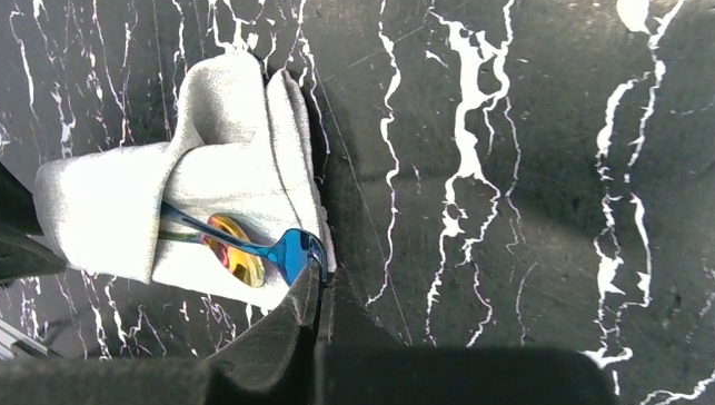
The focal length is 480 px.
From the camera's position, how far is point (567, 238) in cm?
19.2

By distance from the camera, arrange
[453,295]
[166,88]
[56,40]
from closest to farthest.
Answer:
[453,295] < [166,88] < [56,40]

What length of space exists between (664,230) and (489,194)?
64 millimetres

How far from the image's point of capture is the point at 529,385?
32 mm

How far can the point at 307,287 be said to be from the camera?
0.122 meters

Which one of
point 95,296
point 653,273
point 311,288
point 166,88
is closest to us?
point 311,288

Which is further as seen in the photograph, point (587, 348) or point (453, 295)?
point (453, 295)

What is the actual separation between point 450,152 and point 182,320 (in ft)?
0.816

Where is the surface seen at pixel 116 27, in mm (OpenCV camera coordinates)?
(-151, -109, 301)

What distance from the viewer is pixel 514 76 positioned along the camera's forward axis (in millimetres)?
187

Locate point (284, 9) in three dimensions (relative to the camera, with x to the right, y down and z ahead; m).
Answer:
(-0.035, -0.092, 0.233)

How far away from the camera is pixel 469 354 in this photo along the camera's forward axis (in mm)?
34

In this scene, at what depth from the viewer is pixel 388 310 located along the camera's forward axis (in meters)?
0.249

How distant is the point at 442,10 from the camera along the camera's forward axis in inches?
7.66

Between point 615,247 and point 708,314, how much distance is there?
0.126 ft

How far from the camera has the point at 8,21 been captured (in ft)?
1.201

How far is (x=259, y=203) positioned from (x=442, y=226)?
91 mm

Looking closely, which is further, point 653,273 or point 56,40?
point 56,40

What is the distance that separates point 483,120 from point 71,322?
447 millimetres

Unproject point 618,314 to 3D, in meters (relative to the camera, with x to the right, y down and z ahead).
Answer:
(0.103, 0.044, 0.190)

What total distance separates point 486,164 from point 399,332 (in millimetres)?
101

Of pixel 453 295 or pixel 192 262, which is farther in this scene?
pixel 192 262

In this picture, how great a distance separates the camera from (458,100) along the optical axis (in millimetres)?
201
